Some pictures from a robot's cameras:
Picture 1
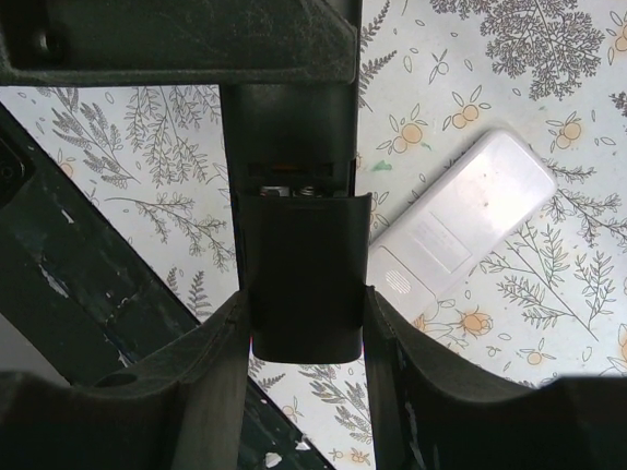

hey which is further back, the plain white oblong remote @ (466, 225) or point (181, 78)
The plain white oblong remote @ (466, 225).

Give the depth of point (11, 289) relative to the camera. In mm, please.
About 325 mm.

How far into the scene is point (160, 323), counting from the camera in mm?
About 318 mm.

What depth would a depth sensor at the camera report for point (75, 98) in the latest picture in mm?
About 288 mm.

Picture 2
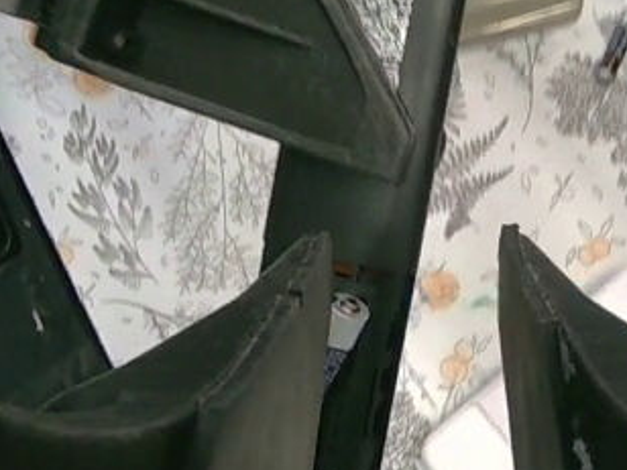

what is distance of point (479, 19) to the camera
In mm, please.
About 397 mm.

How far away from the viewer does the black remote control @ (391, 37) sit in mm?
About 179 mm.

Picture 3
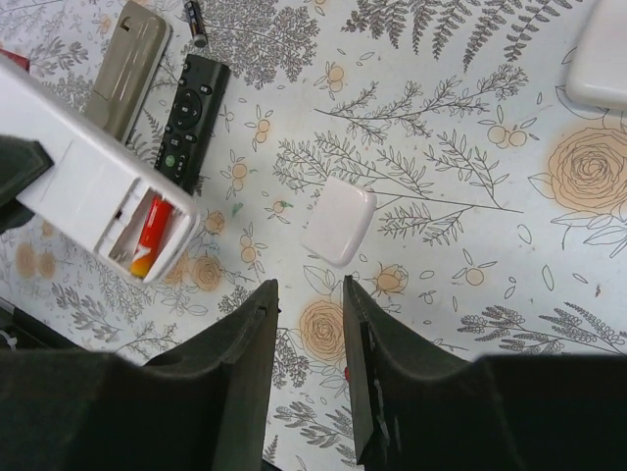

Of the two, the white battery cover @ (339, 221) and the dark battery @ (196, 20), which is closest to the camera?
The white battery cover.

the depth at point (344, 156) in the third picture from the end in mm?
About 127 mm.

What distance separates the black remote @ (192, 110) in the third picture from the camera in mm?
About 280 mm.

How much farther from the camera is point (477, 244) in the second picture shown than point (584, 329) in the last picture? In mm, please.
203 mm.

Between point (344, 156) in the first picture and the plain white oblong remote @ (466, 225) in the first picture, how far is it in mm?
About 155 mm.

